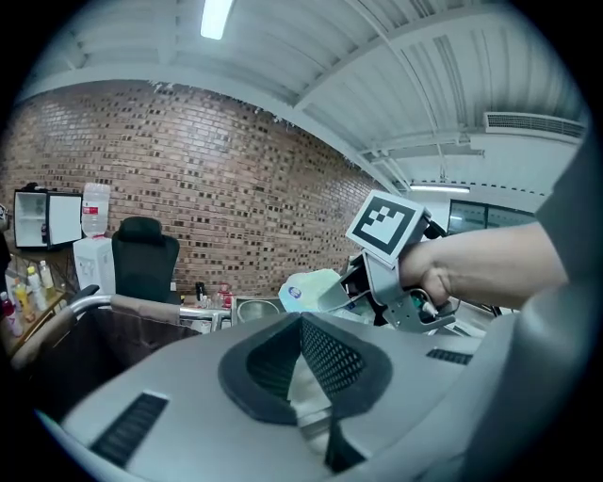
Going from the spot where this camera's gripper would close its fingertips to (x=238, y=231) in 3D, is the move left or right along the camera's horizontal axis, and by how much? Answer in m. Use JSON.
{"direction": "left", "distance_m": 0.925}

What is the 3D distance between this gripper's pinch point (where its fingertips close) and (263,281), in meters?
2.35

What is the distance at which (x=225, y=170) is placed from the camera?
1.64 metres

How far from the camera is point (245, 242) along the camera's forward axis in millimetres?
1969

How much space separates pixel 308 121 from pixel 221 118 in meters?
1.51

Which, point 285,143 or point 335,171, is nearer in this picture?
point 285,143

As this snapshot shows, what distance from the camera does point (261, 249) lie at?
213.8 centimetres

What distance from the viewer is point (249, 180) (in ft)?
6.05

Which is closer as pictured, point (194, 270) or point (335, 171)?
point (194, 270)

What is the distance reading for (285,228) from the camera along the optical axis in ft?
7.59

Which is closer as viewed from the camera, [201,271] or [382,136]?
[201,271]

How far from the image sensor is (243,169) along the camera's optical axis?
1769 mm

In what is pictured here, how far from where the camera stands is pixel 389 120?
1.89 m

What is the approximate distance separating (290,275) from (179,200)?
6.884 ft

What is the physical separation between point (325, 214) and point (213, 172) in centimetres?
205.4

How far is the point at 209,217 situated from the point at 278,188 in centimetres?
109.3

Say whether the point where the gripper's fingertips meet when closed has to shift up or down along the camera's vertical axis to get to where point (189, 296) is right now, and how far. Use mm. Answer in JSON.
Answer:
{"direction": "down", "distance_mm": 742}

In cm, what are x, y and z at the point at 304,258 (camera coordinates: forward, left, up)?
(268.8, -1.9, -35.2)

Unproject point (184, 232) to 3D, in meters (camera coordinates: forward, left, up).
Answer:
(1.480, 1.520, 0.104)

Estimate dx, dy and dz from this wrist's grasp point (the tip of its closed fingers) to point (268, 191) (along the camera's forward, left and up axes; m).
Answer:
(1.930, 0.536, 0.793)

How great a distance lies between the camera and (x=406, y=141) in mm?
2139

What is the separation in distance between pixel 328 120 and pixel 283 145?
1.25 metres

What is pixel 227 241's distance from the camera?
1.82 meters

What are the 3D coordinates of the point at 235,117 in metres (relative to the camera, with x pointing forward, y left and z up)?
(1.535, 0.993, 1.783)

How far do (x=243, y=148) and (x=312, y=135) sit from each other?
1334mm
